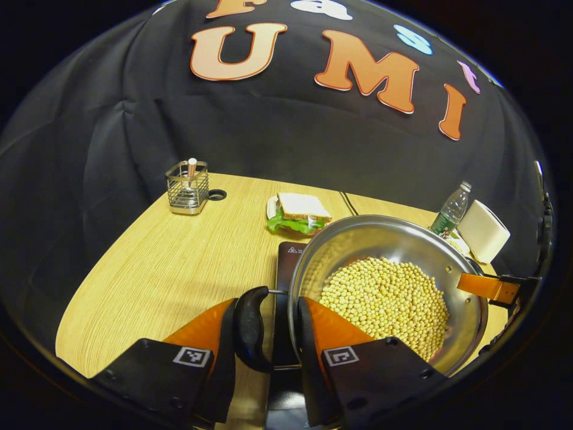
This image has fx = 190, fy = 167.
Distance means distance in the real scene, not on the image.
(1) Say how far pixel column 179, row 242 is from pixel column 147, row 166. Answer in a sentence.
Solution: The actual distance between pixel column 179, row 242 and pixel column 147, row 166 is close to 0.453 meters.
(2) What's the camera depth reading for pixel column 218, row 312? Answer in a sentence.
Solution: The photo places pixel column 218, row 312 at a depth of 0.113 meters.
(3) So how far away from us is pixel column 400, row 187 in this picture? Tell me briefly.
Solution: Pixel column 400, row 187 is at a depth of 0.668 meters.
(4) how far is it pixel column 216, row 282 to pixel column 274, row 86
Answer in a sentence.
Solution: Pixel column 274, row 86 lies at a distance from pixel column 216, row 282 of about 0.601 meters.
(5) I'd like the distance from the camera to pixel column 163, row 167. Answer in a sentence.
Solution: The distance between the lens and pixel column 163, row 167 is 0.604 meters.
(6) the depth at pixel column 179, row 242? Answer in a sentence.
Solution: The distance from the camera to pixel column 179, row 242 is 0.326 meters.
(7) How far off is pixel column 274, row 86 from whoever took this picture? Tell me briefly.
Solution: The camera depth at pixel column 274, row 86 is 0.455 meters.
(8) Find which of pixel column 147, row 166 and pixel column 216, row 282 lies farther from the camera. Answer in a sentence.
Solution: Given pixel column 147, row 166 and pixel column 216, row 282, the farther one from the lens is pixel column 147, row 166.
